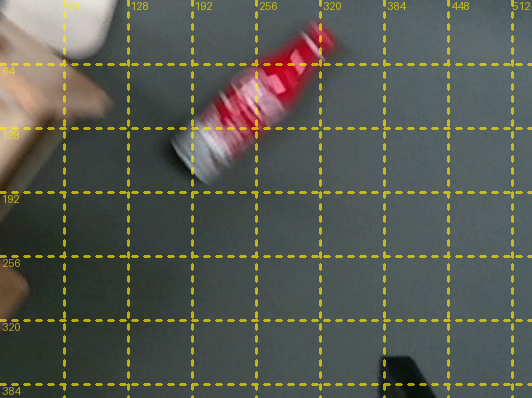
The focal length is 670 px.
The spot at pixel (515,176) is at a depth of 69 centimetres.
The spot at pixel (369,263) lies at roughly 71 centimetres from the camera.
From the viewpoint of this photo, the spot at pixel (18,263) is 73 centimetres away.
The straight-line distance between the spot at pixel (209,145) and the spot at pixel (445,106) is 24 centimetres.
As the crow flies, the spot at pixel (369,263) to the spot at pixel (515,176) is 17 centimetres.
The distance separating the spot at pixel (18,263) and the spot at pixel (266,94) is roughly 34 centimetres.
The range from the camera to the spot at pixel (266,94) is 63 centimetres.
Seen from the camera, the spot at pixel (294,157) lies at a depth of 69 centimetres.
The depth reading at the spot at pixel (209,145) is 65 centimetres.
